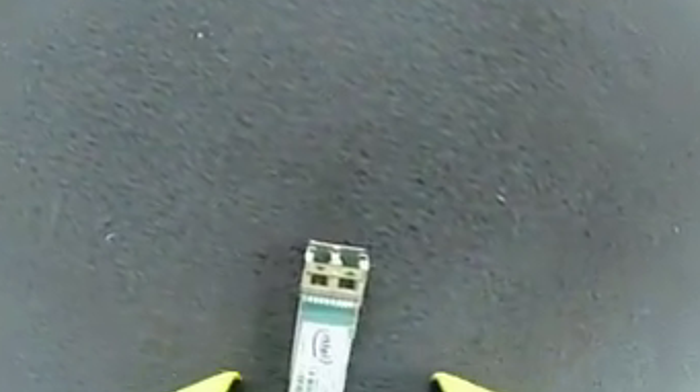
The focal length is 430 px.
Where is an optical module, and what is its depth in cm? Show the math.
Position in the image: (319, 372)
Edge pixels: (293, 345), (350, 354)
Apparent size = √((350 − 293)² + (354 − 345)²) = 58 px
Real size ≈ 1.3 cm
Distance = focal length × real size / apparent size = 430 × 1.3 / 58 = 9.6 cm
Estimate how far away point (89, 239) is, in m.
0.10
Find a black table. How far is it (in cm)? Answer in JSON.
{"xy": [276, 23], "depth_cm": 9.7}
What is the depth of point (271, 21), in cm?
9.7
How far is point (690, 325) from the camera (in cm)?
11.0
